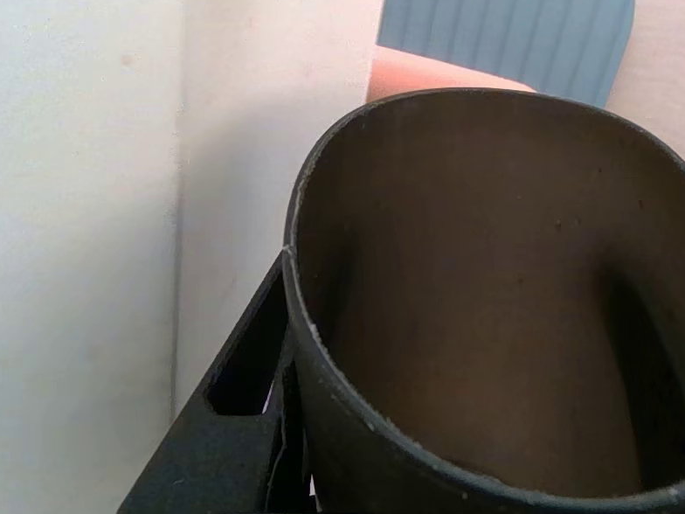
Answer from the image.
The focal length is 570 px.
Prompt: How far from the camera would you say the cup at <527, 315> is?
Response: 13.5 cm

Prompt: If I drew a straight line from the cup at <527, 315> to point <525, 306>, how long would it be?
Response: 0.2 cm

Prompt: From where this photo was taken, how far away is point <377, 170>?
Response: 12.0 cm

Prompt: Along the viewing direction, how far away is point <599, 67>?
Response: 107.5 cm

Prompt: Out of point <476, 107> and point <435, 420>, which is closer in?
Response: point <476, 107>

Prompt: Find how much deeper point <673, 113> is than point <525, 306> in this image.
Response: 93.8 cm

Prompt: Need depth of point <544, 375> from the camera.
Response: 13.6 cm

